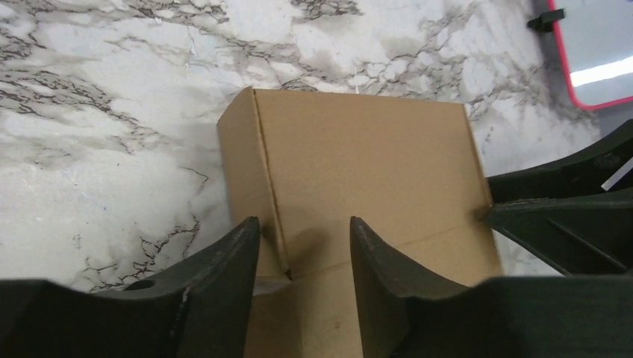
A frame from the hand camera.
Operator: Does the box located at (335,156) appear on the left or right relative to the tool tip?
Robot: right
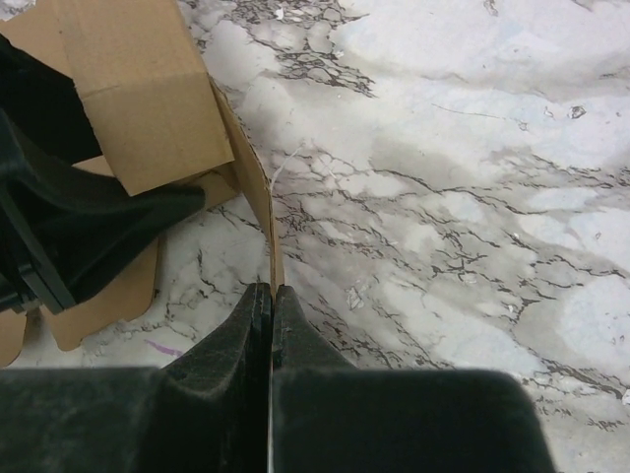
Operator: Does the box located at (117,43) appear on the left or right relative to the tool tip?
Robot: left
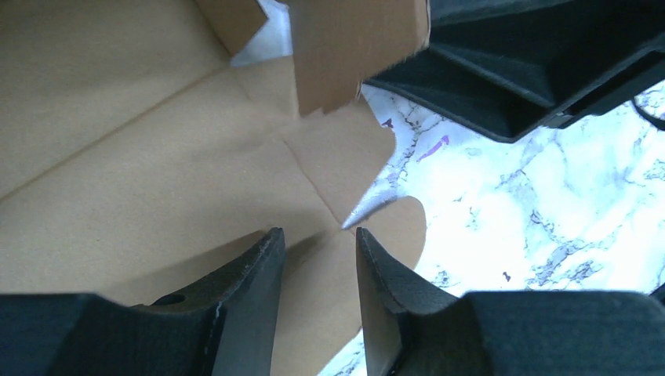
Operator: Does the box located at (167,157) appear on the left or right relative to the tool tip?
Robot: left
